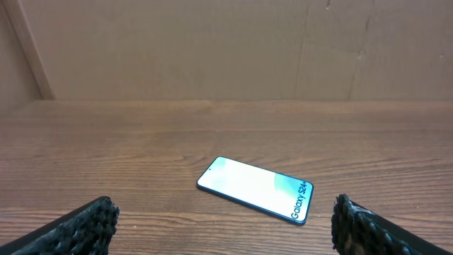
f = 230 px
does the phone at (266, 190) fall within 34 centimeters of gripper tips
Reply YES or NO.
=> YES
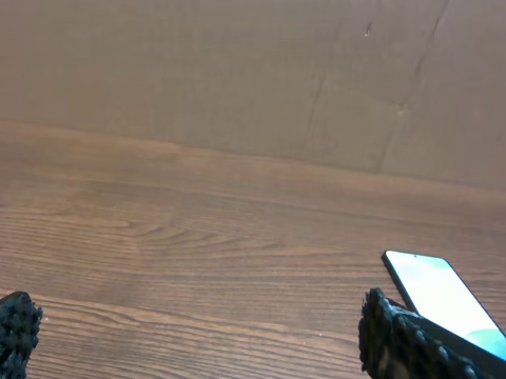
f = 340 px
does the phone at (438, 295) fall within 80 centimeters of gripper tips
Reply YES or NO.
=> YES
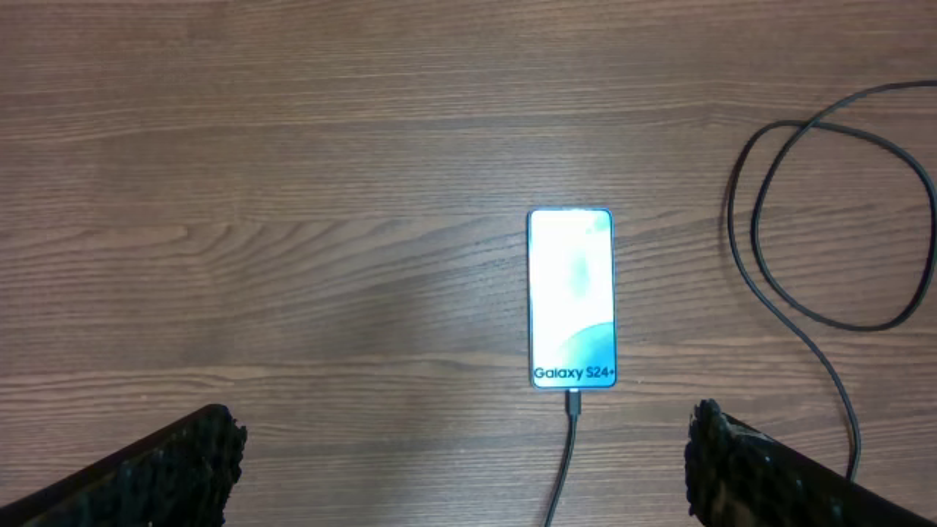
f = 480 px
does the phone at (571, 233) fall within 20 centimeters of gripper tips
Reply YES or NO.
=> NO
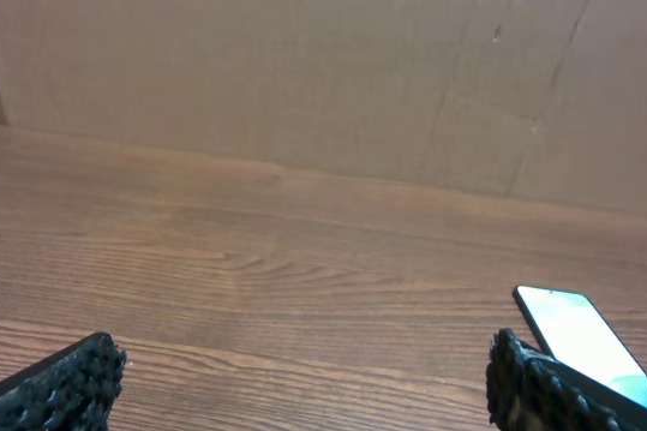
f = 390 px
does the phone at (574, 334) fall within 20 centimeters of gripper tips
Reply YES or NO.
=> NO
